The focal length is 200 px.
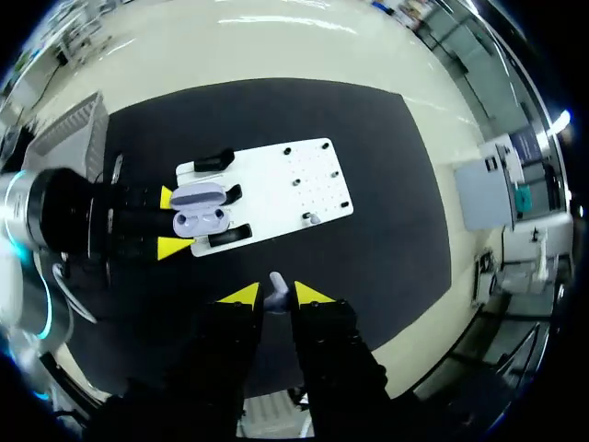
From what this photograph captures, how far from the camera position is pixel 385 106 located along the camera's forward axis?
0.446 meters

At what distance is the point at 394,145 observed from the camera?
0.425m

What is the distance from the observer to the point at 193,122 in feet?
1.030

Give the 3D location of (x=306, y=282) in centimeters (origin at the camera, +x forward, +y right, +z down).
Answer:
(32.3, 3.9, 11.7)

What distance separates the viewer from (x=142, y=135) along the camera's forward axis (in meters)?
0.286

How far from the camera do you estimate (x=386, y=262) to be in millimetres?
369

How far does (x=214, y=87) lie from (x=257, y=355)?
0.542 m

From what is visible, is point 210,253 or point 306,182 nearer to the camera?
point 210,253

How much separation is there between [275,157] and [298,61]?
4.771ft

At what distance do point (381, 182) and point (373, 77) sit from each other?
1.710 metres

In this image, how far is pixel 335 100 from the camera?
399 mm

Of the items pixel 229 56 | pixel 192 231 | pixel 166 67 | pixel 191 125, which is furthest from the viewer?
pixel 229 56

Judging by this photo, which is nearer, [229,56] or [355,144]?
[355,144]

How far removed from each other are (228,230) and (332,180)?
8.22 inches

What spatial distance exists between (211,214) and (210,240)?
0.130 meters

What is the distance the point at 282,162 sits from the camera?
0.337 metres

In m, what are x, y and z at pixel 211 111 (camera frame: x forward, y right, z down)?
(0.325, -0.141, -0.202)

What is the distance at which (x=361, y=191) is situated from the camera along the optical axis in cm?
37.5

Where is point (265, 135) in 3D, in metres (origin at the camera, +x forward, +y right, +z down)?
(0.343, -0.033, -0.148)

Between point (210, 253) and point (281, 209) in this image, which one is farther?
point (281, 209)

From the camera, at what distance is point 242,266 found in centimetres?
30.2

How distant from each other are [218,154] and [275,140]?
0.108 m

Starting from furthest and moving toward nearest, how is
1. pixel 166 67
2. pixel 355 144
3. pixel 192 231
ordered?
pixel 166 67 > pixel 355 144 > pixel 192 231
